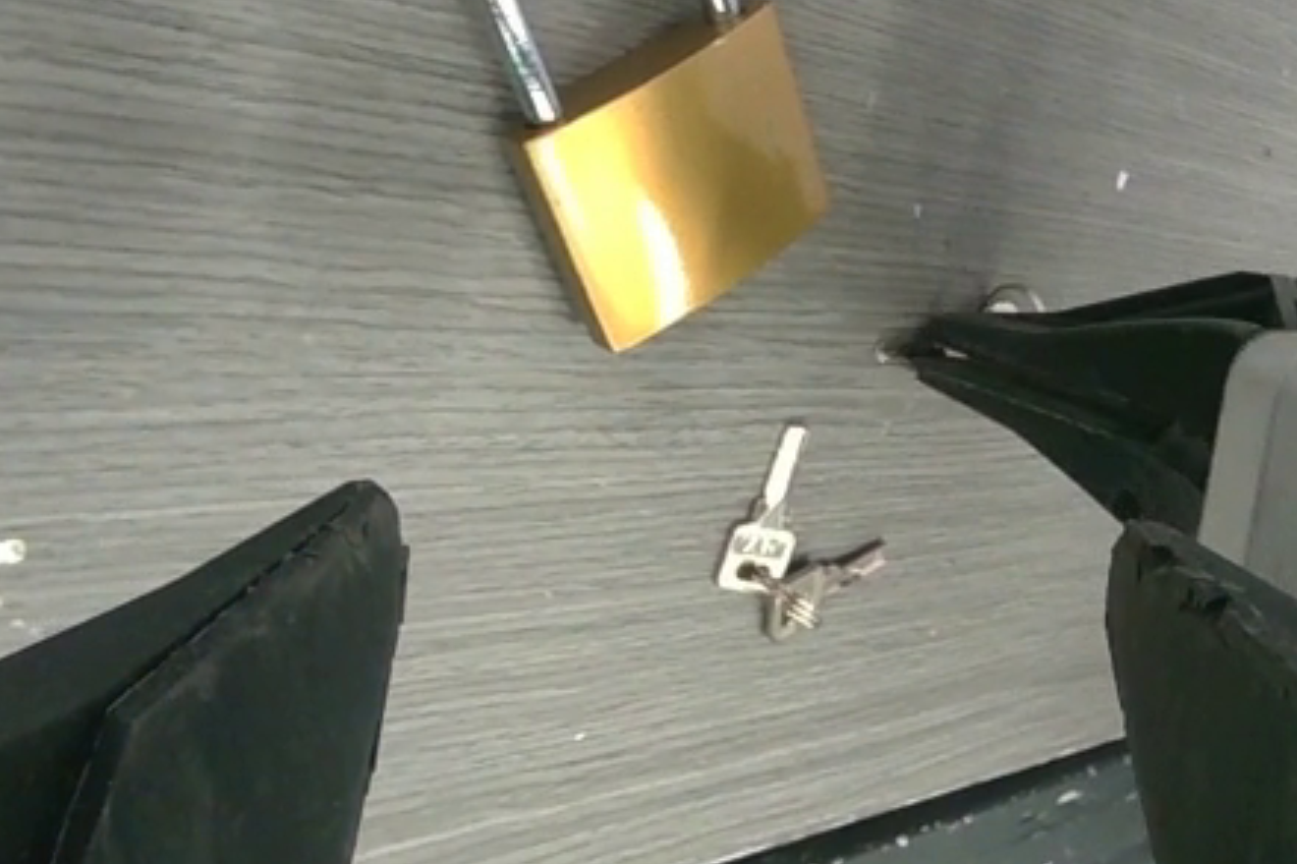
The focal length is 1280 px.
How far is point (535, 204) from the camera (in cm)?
22.6
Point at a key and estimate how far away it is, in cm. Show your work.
Location: (759, 547)
Opposite edges: (742, 590), (807, 428)
Span in the image = sqrt((807 - 742)^2 + (590 - 428)^2) = 175 px
True span: about 4.0 cm
Depth = focal length * true span / span in the image = 1280 * 4.0 / 175 = 29.3 cm
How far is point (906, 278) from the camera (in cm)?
30.3
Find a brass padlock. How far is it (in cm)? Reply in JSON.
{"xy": [664, 163], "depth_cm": 22.8}
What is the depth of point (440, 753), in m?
0.256
